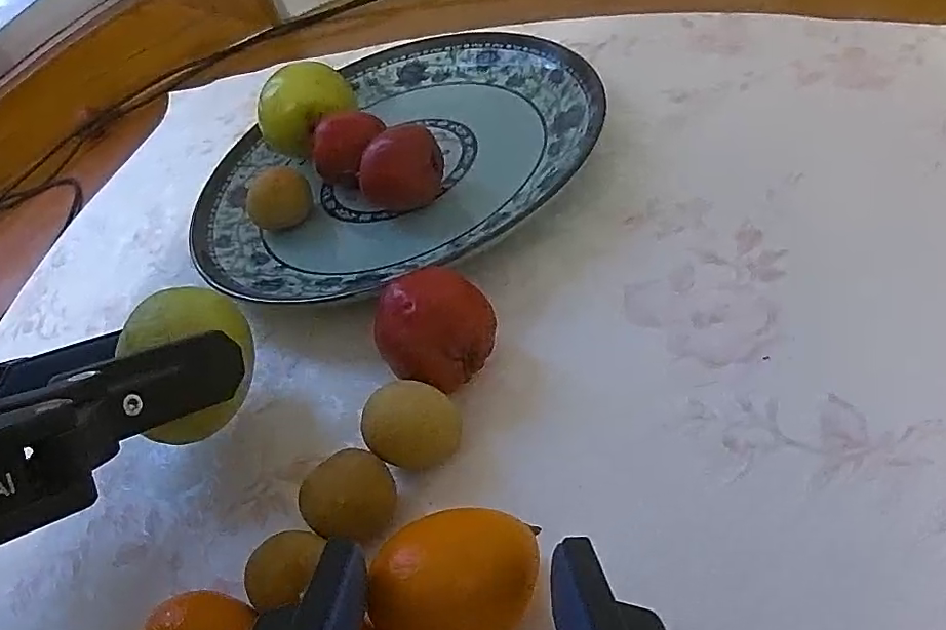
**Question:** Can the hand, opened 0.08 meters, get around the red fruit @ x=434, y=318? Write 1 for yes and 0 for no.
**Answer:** 1

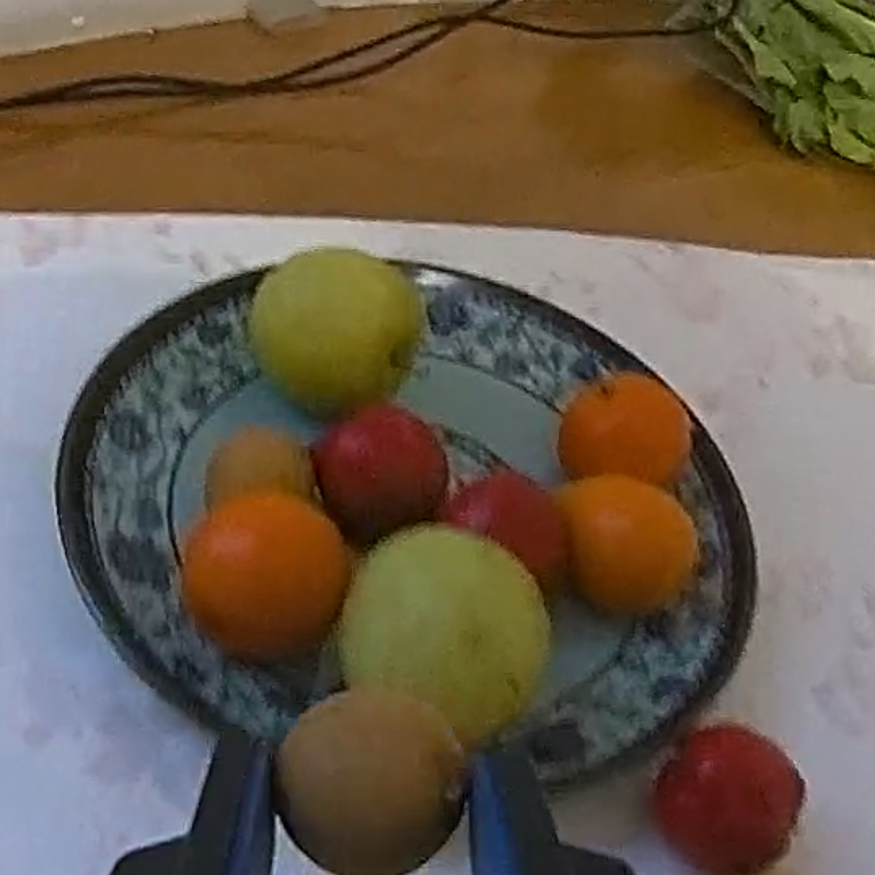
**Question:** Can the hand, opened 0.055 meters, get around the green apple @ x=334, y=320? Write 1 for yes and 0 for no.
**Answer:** 1

